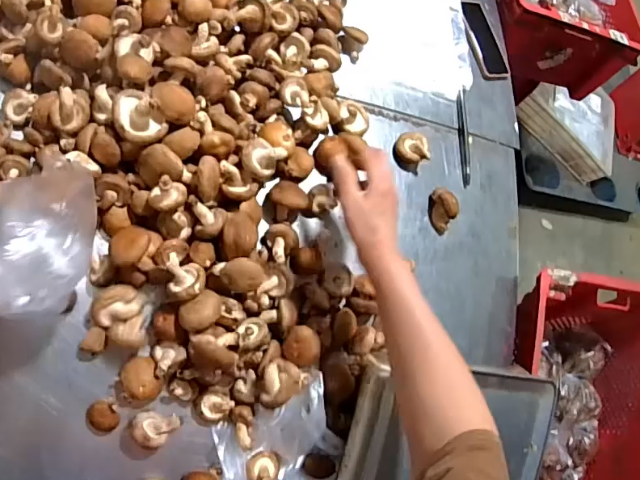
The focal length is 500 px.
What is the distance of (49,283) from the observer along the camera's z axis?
426 millimetres

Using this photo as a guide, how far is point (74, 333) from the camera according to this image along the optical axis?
0.559 m

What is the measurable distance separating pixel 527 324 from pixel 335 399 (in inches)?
16.48

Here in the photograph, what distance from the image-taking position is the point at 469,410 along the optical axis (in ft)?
1.435

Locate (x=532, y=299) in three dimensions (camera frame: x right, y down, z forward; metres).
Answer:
(0.399, 0.112, 0.854)

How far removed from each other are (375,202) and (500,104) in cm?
51.4

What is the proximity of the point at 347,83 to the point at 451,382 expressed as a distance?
0.514 metres

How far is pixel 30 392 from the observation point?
529 mm

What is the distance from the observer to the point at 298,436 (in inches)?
23.28

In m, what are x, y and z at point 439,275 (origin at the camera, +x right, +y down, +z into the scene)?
(0.193, 0.058, 0.777)

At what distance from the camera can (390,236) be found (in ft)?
1.831

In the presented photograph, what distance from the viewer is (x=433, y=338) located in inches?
19.16

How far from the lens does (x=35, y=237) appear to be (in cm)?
39.7

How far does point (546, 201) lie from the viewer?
6.422 feet

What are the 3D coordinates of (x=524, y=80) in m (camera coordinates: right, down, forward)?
(0.579, -0.402, 1.219)
